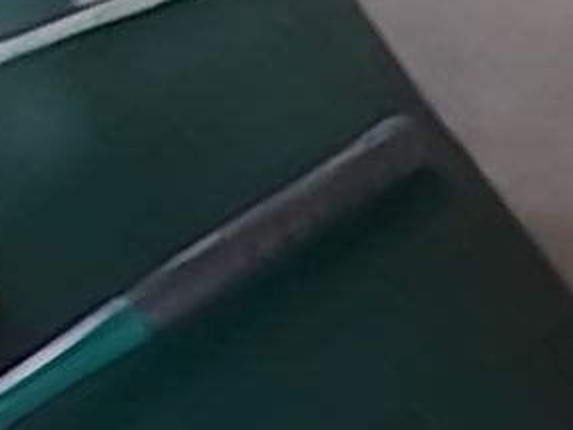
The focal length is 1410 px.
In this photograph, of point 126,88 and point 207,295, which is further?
point 126,88

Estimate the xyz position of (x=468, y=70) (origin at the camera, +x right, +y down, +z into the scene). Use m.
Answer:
(0.195, -0.155, 1.510)

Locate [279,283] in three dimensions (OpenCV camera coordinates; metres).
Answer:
(-0.003, 0.026, 0.533)

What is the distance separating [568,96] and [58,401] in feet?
3.693

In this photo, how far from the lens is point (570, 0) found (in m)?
1.614

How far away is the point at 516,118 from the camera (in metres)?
1.520

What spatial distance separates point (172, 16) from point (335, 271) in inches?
7.13

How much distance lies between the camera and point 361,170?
554 millimetres

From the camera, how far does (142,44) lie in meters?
0.659

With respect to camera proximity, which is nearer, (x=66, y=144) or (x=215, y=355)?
(x=215, y=355)

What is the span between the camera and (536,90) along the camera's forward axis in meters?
1.532

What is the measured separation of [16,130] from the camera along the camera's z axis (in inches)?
25.90

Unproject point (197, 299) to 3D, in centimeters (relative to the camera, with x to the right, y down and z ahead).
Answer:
(-3.2, 3.1, 52.4)

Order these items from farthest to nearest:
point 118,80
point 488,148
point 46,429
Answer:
1. point 488,148
2. point 118,80
3. point 46,429

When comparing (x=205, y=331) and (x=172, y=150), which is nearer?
(x=205, y=331)

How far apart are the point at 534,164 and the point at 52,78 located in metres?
0.930

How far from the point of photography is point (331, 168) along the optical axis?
555 millimetres

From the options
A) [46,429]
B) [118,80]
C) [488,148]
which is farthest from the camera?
[488,148]

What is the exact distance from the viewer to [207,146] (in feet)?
2.266

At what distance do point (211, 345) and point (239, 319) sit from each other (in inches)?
0.63

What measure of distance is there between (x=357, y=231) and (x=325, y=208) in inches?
0.62

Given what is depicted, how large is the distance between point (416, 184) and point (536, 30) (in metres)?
1.062

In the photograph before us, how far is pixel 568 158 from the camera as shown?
4.949 feet
